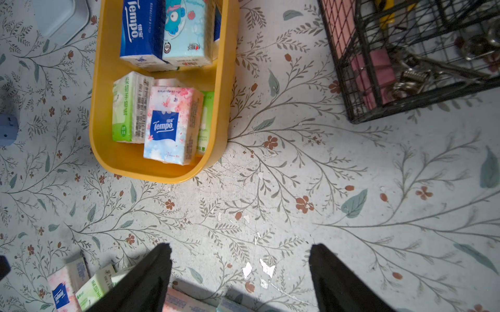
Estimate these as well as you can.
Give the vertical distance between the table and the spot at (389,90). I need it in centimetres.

2.8

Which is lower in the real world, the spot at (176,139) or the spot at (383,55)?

spot at (383,55)

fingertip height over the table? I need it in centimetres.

12.2

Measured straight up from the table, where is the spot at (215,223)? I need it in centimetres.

0.0

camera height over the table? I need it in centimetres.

21.5

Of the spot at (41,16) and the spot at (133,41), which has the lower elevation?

spot at (41,16)

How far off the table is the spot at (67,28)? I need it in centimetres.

2.3

